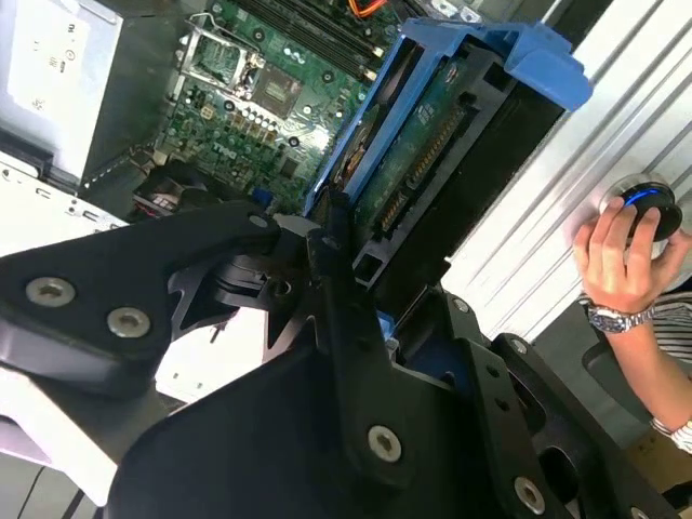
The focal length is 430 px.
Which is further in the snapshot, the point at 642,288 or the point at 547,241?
the point at 547,241

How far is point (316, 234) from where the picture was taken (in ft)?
0.39

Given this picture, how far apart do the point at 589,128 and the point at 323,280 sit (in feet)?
1.53

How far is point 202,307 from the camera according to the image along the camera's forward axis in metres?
0.10

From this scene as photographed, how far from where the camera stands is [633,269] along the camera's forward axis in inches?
17.65

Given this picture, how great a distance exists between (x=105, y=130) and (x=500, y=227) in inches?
16.63

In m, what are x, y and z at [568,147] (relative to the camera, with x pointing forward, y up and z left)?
(0.464, 0.120, -0.244)

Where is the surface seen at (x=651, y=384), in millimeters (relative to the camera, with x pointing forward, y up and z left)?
(606, -182, -440)

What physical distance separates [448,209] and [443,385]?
0.05 meters

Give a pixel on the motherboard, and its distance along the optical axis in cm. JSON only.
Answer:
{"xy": [249, 97], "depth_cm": 43.3}

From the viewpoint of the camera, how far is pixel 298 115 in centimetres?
44.1

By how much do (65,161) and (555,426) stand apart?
36.9 cm

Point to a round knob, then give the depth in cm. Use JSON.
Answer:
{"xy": [648, 205], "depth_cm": 44.4}

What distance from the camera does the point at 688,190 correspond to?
485 mm

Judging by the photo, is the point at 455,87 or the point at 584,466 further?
the point at 455,87

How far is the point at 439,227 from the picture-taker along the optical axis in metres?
0.12

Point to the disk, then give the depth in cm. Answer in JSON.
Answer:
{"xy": [428, 152], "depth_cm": 11.1}

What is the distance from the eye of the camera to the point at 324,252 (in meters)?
0.11

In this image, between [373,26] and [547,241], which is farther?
[547,241]

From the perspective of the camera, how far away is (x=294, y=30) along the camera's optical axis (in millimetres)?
396
